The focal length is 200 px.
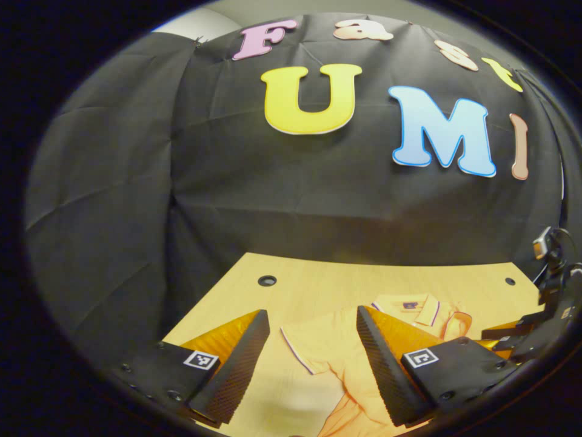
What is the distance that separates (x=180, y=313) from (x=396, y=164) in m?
1.257

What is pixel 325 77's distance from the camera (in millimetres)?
544

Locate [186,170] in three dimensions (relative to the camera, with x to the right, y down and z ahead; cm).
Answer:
(-47.7, -24.5, 76.2)

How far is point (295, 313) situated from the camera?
40.6 cm

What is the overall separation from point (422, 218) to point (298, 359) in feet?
1.866

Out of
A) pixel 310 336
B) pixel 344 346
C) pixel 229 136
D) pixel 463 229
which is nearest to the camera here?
pixel 344 346

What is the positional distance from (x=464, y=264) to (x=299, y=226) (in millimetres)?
665

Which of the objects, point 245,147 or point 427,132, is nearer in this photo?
point 427,132

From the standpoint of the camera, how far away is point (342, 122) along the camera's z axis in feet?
1.791

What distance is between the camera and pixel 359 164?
1.795 feet

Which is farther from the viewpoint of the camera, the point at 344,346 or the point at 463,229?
the point at 463,229

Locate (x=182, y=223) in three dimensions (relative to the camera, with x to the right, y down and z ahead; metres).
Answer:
(-0.515, 0.021, 0.812)

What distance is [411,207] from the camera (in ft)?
1.716

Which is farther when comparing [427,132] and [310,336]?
[427,132]

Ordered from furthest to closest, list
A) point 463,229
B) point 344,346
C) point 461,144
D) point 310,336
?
point 463,229
point 461,144
point 310,336
point 344,346

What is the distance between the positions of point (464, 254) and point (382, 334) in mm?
716

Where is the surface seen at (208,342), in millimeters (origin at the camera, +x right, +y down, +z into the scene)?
(-52, 82, 85)

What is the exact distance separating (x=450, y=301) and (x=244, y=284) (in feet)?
1.914

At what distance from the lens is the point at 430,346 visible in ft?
0.193

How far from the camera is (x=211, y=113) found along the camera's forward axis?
68.9 centimetres

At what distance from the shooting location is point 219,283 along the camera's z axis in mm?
516

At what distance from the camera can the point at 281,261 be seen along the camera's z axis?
632 millimetres

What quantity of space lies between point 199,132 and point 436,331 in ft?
3.656
